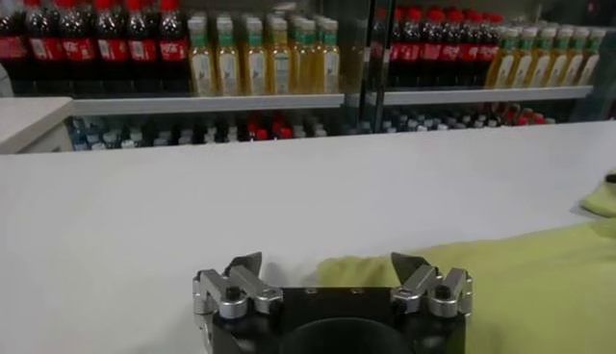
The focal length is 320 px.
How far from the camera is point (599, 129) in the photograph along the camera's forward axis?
0.538 m

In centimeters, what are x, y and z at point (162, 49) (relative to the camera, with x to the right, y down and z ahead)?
(-36.8, -33.3, 79.4)

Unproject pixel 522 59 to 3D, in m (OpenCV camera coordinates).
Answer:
(0.719, -0.412, 1.057)

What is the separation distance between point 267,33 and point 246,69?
0.116 m

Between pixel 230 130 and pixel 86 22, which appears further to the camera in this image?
pixel 230 130

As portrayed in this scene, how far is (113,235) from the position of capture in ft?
0.832

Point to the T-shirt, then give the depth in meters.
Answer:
[539, 278], 0.233 meters

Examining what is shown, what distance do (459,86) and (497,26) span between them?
0.672 feet

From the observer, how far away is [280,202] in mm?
305

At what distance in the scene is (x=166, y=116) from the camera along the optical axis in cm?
104.2

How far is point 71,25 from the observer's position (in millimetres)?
727

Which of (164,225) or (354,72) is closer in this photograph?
(164,225)

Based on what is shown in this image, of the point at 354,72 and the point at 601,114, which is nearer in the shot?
the point at 354,72

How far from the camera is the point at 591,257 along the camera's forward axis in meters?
0.256

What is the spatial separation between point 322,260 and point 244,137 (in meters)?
0.828

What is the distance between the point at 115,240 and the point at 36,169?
17.7 cm

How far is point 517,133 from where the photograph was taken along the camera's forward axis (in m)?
0.504

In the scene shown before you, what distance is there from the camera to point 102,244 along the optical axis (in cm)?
24.3
